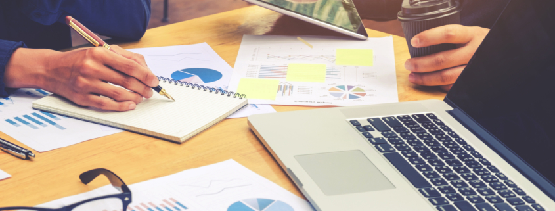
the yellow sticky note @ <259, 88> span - 5 cm.
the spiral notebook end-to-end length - 23 cm.
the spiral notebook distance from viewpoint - 57 cm.
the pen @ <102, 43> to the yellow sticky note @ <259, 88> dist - 19 cm.
